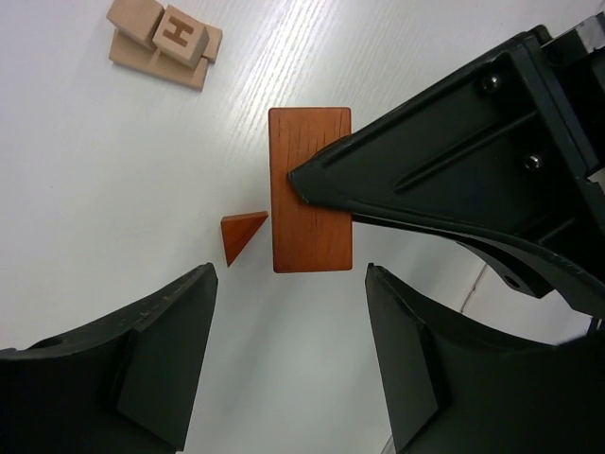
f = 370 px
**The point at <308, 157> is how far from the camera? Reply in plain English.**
It's about 13.4 centimeters away.

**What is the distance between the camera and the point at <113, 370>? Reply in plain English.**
Depth: 7.2 centimeters.

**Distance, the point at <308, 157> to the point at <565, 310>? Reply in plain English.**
It comes to 42.5 centimeters.

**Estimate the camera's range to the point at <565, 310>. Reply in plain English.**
41.6 centimeters, roughly.

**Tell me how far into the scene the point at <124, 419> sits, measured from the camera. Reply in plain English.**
It's roughly 7.6 centimeters from the lens.

